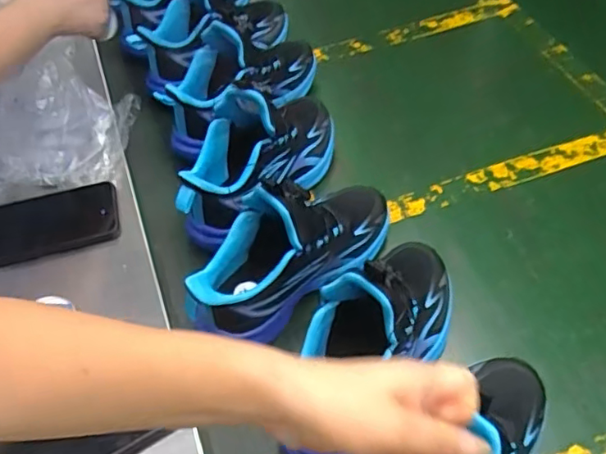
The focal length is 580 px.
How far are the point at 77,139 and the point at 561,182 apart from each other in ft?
1.905

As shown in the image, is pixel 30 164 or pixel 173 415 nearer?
pixel 173 415

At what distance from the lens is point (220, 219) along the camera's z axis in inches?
23.07

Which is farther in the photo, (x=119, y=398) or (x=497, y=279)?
(x=497, y=279)

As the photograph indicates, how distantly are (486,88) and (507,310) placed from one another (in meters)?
0.371

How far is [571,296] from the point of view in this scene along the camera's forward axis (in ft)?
1.901

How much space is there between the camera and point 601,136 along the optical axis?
0.722 meters

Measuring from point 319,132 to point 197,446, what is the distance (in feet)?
1.213

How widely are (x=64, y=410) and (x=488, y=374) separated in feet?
1.099

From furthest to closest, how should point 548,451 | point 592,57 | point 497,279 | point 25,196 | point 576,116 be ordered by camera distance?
point 592,57 > point 576,116 > point 25,196 > point 497,279 > point 548,451

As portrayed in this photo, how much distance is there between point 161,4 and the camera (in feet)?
2.607

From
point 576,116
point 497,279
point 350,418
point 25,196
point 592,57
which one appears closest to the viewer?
point 350,418

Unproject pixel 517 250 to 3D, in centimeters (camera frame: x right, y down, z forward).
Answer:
(22.9, 2.5, 62.0)

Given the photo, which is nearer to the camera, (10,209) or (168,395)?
(168,395)

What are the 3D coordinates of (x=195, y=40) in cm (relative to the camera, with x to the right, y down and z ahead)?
(-13.1, -22.8, 70.1)

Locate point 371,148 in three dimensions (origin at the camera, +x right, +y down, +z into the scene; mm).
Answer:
(87, -100, 739)

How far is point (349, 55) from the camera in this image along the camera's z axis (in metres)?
0.848

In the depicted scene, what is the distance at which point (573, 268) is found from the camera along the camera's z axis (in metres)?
0.600

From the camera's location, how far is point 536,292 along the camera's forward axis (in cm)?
58.7

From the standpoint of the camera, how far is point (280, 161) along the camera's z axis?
24.19 inches

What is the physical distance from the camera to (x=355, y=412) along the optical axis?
276 mm

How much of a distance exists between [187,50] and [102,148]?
0.528 ft

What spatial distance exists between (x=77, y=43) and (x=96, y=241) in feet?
1.312
